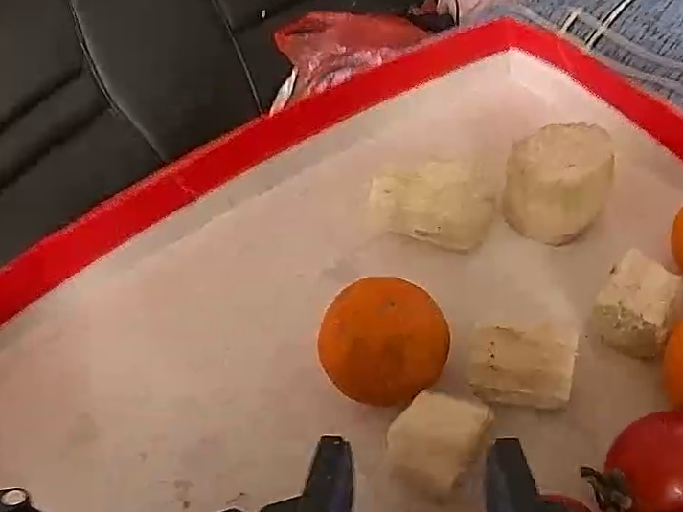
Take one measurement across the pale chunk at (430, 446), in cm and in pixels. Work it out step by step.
Actual size ≈ 2.5 cm
Edges: (406, 480), (465, 399)
Size in the image = √((465 − 406)² + (480 − 399)²) = 100 px
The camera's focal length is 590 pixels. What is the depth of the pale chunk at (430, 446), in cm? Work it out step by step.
Depth = focal length × actual size ÷ size in the image = 590 × 2.5 ÷ 100 = 14.8 cm
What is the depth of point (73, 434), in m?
0.179
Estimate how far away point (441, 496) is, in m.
0.152
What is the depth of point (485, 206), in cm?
19.3
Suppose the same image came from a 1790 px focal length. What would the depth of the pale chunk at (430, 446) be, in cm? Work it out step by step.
Depth = focal length × actual size ÷ size in the image = 1790 × 2.5 ÷ 100 = 44.8 cm
